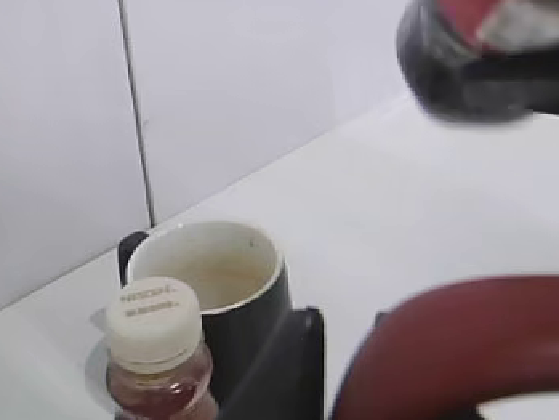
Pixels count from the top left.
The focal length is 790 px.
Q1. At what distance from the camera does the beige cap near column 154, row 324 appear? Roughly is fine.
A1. about 11 in

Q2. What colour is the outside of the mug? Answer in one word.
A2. Black

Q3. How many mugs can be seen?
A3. One mug

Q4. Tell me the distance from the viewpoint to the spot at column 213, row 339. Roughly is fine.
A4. about 16 in

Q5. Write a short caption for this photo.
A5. A small capped bottle stands next to a mug on a pale surface, with blurry red and black gripper parts close to the camera.

